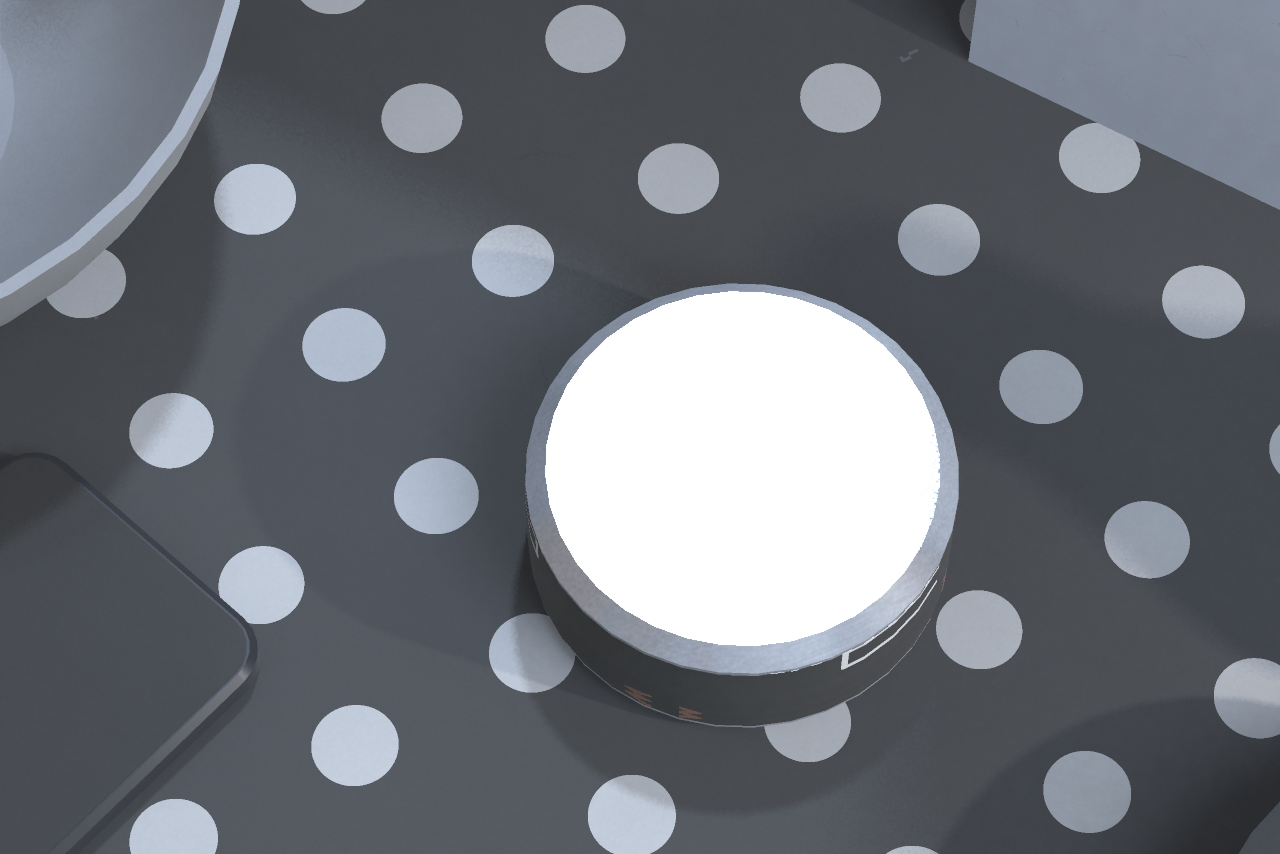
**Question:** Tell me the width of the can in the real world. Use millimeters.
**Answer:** The breadth of the can is about 84 millimeters.

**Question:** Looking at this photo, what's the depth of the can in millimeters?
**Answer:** The distance from the camera to the can is 788 millimeters.

